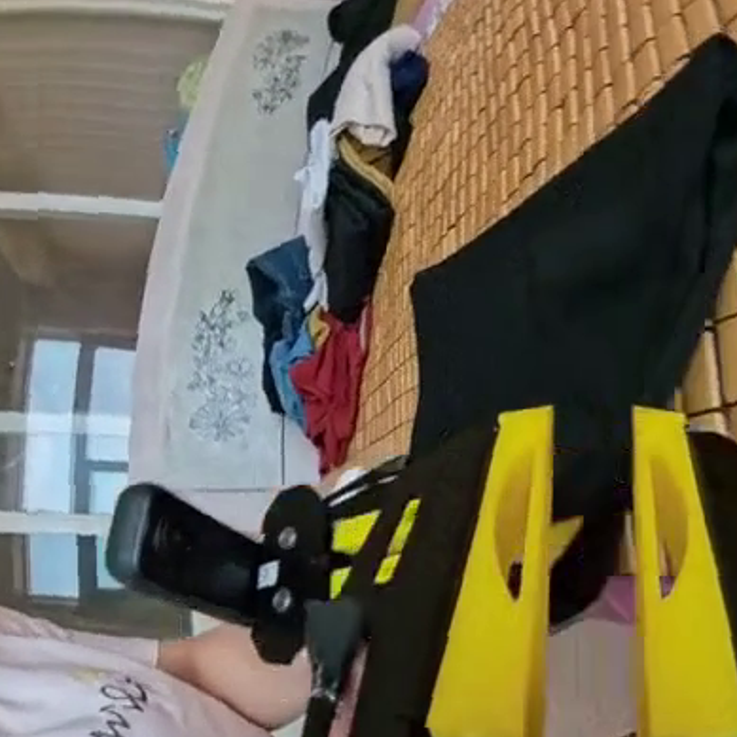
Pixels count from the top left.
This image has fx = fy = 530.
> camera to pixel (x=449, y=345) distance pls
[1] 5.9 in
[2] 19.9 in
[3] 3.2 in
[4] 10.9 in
[2]
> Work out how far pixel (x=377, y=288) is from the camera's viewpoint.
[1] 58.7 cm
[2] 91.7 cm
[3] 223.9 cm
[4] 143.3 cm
[2]
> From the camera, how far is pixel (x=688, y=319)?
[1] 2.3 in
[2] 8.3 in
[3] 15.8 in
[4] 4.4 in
[2]
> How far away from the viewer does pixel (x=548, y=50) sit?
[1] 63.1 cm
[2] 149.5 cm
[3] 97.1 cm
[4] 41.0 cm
[4]
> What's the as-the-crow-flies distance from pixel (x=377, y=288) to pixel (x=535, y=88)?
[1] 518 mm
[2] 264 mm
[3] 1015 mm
[1]
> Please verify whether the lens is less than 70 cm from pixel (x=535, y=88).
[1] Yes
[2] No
[1]
